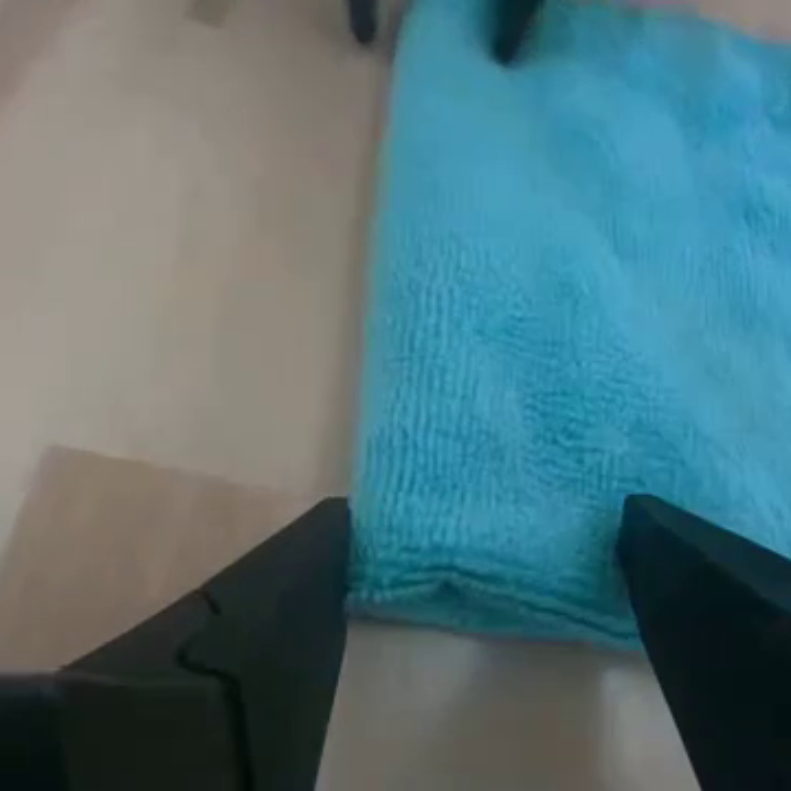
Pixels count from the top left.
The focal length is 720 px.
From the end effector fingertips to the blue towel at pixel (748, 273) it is 0.079 meters.
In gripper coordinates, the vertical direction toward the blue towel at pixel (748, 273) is up.
